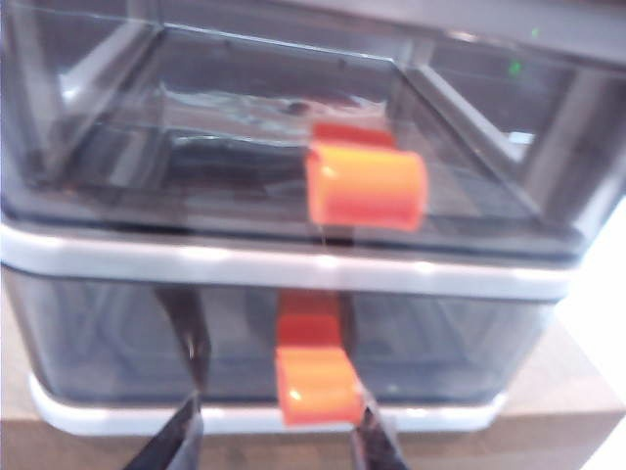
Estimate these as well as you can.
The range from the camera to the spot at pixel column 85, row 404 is 11.3 cm.
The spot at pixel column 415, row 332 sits 11.5 cm from the camera.
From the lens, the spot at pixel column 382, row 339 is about 11.5 cm away.
